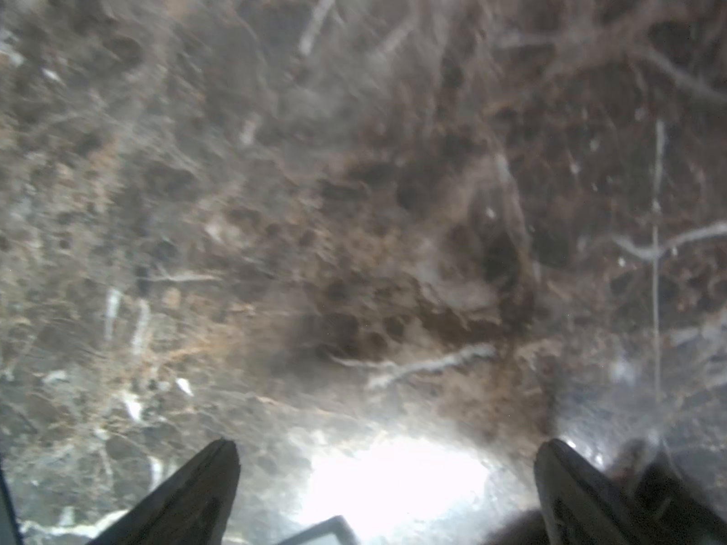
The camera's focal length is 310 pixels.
Can you tell how far pixel (633, 225) is from the camera?
Approximately 87 millimeters.
Tell me if pixel (341, 485) is farther away than pixel (675, 101). Write 1 for yes and 0 for no.
1
How far is pixel (500, 464) from me, looking through this camera?
101 millimeters from the camera.
Now find how far pixel (20, 47) is from pixel (633, 225).
Looks like 230 millimeters.
How far does the camera sit from pixel (214, 34)?
Pixel (214, 34) sits about 113 millimeters away.
Pixel (686, 134) is it farther from camera than pixel (20, 47)? Write 1 for yes and 0 for no.
0
Distance of pixel (675, 101) relative to pixel (686, 134)?
Straight line: 9 millimeters.
